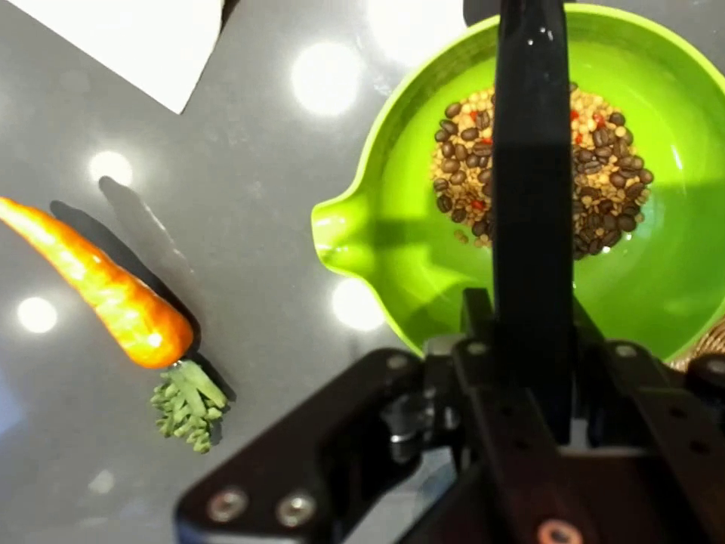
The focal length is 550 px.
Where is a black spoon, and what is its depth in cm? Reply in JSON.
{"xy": [534, 188], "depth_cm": 13.8}
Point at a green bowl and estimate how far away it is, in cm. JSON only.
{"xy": [693, 248], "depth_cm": 28.7}
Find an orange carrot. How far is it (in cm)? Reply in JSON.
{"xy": [121, 298], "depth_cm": 34.1}
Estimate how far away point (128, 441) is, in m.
0.428
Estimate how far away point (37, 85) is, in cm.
35.2
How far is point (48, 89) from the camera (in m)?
0.352
